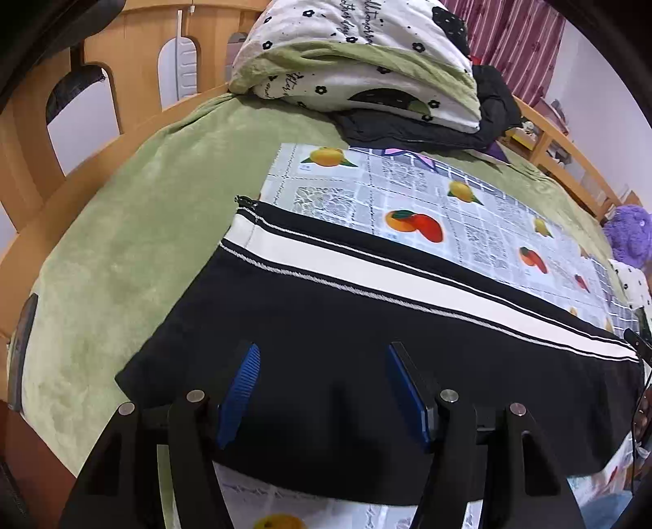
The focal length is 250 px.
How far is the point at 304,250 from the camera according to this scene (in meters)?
0.231

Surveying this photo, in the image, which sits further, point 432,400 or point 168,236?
point 168,236

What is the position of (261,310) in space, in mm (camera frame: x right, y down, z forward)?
(-49, 22, 199)

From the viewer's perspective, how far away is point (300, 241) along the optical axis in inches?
9.17

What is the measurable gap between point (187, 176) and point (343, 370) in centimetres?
32.8

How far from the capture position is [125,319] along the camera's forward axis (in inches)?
6.85

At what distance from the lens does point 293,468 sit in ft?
0.437

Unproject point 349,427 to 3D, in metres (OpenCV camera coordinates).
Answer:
(0.020, 0.102, 0.157)

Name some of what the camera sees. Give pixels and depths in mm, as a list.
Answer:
- green blanket (134,243): 220 mm

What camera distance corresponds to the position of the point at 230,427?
0.073 m

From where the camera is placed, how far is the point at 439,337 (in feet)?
0.688

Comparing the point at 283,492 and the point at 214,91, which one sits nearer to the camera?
the point at 283,492

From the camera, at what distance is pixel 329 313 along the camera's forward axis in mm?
207

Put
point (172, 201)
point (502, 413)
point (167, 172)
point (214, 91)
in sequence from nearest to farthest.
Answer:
point (502, 413) < point (172, 201) < point (167, 172) < point (214, 91)

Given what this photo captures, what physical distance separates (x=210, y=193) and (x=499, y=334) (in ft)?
1.264

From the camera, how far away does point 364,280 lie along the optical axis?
8.99 inches

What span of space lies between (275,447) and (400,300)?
0.163 metres

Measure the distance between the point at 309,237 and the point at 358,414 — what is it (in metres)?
0.162
